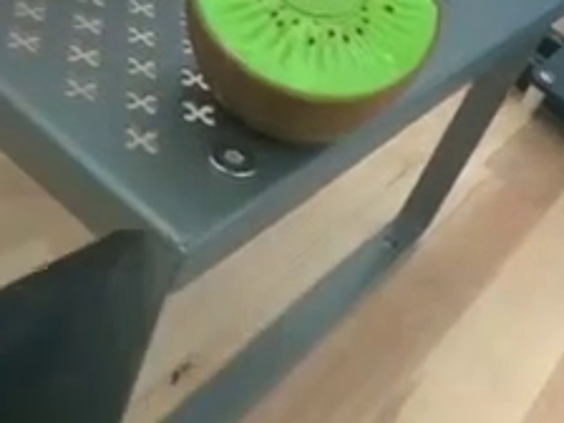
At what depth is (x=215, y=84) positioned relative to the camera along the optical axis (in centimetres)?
15.0

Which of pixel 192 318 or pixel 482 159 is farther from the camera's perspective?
pixel 482 159

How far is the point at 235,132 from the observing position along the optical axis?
0.530ft

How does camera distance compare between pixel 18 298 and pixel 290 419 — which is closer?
pixel 18 298

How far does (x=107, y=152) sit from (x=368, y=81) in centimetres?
4.7

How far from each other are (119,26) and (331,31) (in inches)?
2.08

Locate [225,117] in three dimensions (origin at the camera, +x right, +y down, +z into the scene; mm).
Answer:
(-11, -19, 164)

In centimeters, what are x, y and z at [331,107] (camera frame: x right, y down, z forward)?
(0.9, -1.8, 14.1)

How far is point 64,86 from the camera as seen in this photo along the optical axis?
6.04 inches

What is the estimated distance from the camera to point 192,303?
307 mm

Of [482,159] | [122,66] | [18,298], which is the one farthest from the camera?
[482,159]

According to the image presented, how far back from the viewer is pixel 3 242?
298 millimetres

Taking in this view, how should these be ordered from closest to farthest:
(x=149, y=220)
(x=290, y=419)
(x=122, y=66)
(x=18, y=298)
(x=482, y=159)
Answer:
(x=18, y=298) → (x=149, y=220) → (x=122, y=66) → (x=290, y=419) → (x=482, y=159)

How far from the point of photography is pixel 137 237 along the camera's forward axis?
10.5 centimetres

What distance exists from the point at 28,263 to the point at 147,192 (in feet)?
0.555

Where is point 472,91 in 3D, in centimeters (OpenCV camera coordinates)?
(7.8, -4.9, 32.4)

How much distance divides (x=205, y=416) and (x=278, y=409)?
0.085 feet

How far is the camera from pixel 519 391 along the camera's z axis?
0.328 metres

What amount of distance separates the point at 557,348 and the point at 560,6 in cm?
15.4

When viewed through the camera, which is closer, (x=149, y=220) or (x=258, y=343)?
(x=149, y=220)

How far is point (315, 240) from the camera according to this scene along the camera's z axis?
1.151ft

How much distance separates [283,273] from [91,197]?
19.3 centimetres

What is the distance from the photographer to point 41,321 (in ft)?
0.266
